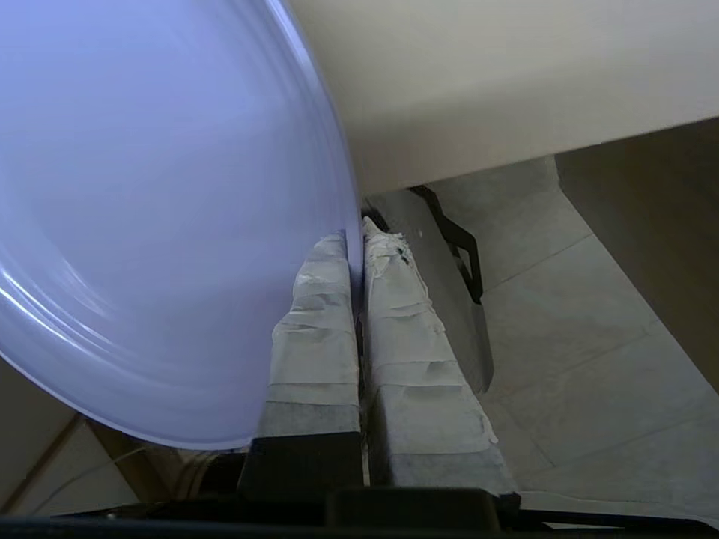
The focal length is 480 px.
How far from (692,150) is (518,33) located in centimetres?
38.1

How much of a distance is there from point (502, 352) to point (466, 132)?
127.7 centimetres

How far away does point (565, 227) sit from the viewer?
3.901 feet

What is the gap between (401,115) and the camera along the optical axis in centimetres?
17.8

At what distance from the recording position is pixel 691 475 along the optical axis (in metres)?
1.555

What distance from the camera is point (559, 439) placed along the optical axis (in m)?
1.531

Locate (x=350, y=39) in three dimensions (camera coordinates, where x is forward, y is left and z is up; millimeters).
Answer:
(166, 3, 78)

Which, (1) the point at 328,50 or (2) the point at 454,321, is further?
(2) the point at 454,321

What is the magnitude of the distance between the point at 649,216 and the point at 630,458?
123.1 cm

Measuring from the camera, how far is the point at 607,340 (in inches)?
52.73

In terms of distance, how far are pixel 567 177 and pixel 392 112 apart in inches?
35.13

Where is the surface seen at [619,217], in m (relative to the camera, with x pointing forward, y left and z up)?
(0.714, -0.362, 0.073)

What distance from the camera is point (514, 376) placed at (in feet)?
4.666

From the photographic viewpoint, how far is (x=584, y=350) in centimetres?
135.8

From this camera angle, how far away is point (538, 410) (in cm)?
147.9

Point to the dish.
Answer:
(96, 210)

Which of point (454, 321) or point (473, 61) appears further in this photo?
point (454, 321)
